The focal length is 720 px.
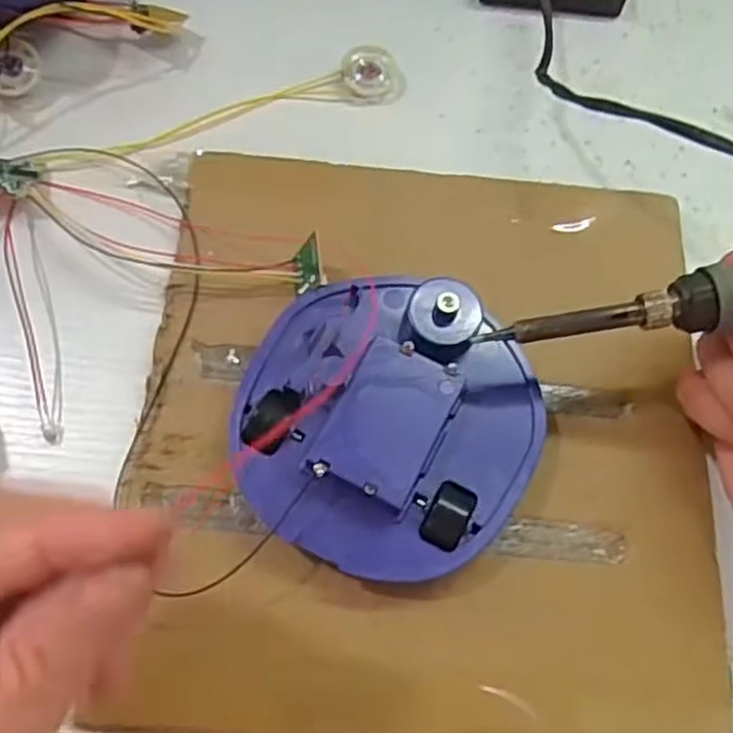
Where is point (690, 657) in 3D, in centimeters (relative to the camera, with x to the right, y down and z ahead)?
(11.4, 10.2, 25.2)

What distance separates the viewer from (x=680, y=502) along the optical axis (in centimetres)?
26.9

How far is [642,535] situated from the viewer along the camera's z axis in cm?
26.4

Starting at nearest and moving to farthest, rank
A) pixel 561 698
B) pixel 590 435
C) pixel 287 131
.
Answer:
pixel 561 698, pixel 590 435, pixel 287 131

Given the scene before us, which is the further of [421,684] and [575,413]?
[575,413]

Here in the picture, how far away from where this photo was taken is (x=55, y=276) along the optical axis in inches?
11.56

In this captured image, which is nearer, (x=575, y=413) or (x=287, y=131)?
(x=575, y=413)

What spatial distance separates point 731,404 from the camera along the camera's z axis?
248 millimetres

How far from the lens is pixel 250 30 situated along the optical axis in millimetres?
348

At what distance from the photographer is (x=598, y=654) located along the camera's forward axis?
0.818 ft

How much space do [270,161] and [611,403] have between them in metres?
0.175

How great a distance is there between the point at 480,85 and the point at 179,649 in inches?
10.90

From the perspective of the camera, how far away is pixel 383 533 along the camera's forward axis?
0.807 ft

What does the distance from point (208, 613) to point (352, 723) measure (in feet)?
0.199

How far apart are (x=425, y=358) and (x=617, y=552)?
3.93 inches

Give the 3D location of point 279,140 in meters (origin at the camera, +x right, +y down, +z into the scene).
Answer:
(-0.038, -0.100, 0.316)

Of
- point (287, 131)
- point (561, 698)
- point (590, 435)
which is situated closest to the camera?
point (561, 698)

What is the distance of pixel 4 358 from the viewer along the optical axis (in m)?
0.283

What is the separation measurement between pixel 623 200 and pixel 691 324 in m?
0.093

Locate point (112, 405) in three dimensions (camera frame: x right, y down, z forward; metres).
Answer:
(-0.098, 0.015, 0.277)

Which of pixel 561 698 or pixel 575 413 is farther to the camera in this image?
pixel 575 413

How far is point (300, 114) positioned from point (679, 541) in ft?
0.787

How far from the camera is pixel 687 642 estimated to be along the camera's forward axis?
253mm
